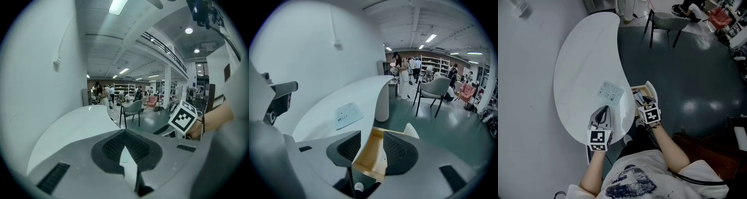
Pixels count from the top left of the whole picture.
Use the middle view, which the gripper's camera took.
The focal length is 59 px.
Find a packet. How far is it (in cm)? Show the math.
Position in the image: (347, 115)
Endpoints: (335, 120), (359, 108)
Size in the image = sqrt((359 - 335)**2 + (120 - 108)**2) = 27 px
True size ~ 11.5 cm
Distance = focal length * true size / size in the image = 59 * 11.5 / 27 = 25.1 cm
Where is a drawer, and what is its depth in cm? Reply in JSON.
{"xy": [372, 153], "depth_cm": 28.0}
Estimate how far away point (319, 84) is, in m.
0.463
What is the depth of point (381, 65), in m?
1.328
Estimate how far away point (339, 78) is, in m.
0.647
